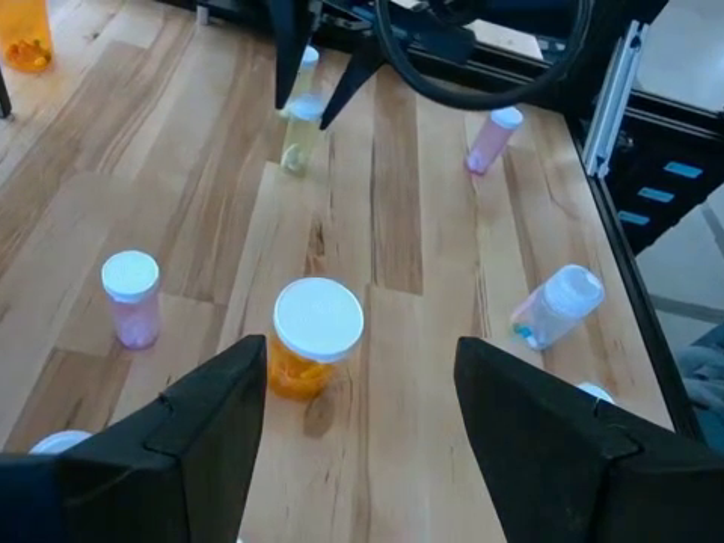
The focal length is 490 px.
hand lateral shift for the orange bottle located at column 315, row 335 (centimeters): left 1.5
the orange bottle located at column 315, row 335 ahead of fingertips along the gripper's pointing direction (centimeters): 11.4
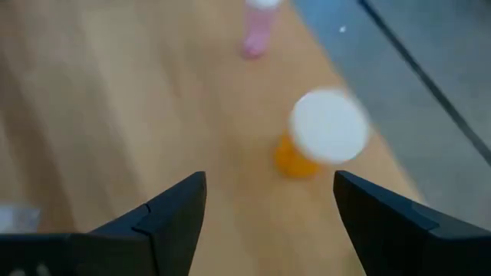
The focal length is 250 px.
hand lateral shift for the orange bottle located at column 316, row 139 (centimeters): right 2.6
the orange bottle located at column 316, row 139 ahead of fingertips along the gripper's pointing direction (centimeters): 3.2
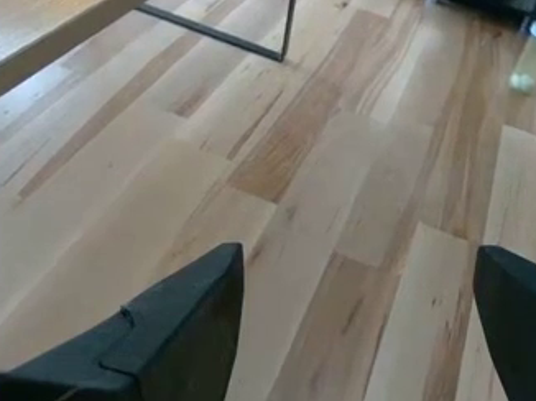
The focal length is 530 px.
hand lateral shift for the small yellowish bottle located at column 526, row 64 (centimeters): right 17.6
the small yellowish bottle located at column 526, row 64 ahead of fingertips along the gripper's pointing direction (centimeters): 39.6
